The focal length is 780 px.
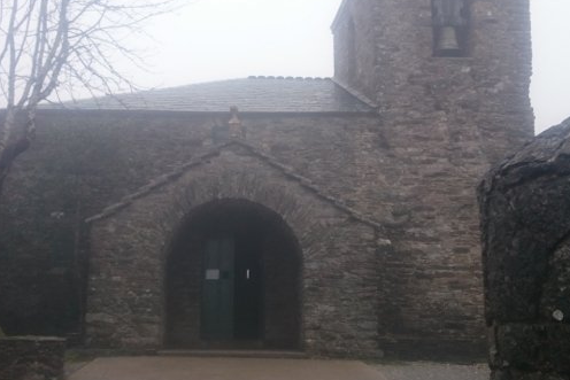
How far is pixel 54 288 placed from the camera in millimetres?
16952

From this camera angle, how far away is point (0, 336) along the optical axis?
11497 millimetres

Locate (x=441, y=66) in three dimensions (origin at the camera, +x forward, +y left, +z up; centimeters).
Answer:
(1865, -373, 296)

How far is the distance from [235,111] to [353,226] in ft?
13.1

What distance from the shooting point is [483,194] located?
3.39 m

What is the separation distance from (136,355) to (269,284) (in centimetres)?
378

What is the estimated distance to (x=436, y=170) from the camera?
1812cm

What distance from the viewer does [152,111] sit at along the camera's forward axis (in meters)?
17.8

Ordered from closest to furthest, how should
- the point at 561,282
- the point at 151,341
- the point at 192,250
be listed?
the point at 561,282 < the point at 151,341 < the point at 192,250

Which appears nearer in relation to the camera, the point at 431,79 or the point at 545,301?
the point at 545,301

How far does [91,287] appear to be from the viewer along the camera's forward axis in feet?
47.3

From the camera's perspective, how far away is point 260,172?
15302mm

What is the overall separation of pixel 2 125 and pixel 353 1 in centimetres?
1181

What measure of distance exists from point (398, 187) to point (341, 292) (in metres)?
3.99

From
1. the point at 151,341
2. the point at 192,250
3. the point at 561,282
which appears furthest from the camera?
the point at 192,250

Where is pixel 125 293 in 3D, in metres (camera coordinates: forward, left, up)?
(14.53, 2.99, -1.94)

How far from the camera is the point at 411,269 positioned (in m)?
17.6

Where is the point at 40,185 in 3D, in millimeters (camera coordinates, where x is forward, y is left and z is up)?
(17277, 5519, 99)

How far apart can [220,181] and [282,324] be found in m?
3.72

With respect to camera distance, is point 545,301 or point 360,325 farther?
point 360,325

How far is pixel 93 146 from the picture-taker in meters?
17.5

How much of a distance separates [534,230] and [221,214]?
47.1 feet

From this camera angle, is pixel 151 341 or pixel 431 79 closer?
pixel 151 341
